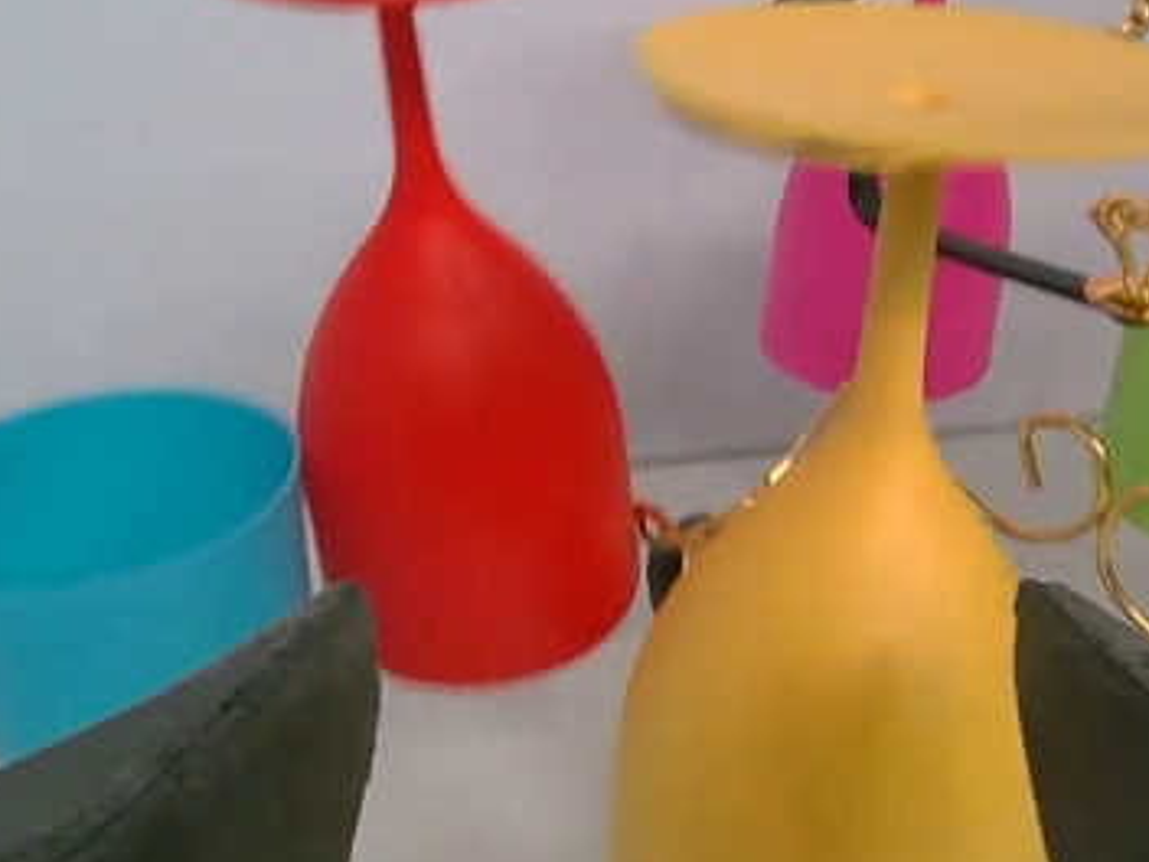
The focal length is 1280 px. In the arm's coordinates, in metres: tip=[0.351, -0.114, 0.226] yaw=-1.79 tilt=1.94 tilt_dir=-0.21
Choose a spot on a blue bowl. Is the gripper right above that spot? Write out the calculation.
Blue bowl: pixel (93, 543)
Going straight down, the gripper lands: below the image
Gap right in the image ≈ -0.147 m
Gap up in the image ≈ 0.139 m
Image right, in the arm's axes = (cos(yaw), sin(yaw)) = (cos(-1.79), sin(-1.79)) = (-0.217, -0.976)
Image up, in the arm's axes = (-sin(yaw), cos(yaw)) = (0.976, -0.217)
Move = gap right · image right + gap up · image up = -0.147 · (-0.217, -0.976) + 0.139 · (0.976, -0.217) = (0.168, 0.113) m
Goal = tip + move = (0.351, -0.114) + (0.168, 0.113) = (0.519, -0.001) m
Distance to move = √(0.168² + 0.113²) = 0.202 m
Lined up (within 0.02 m)? 0.202 ≥ 0.02, so no
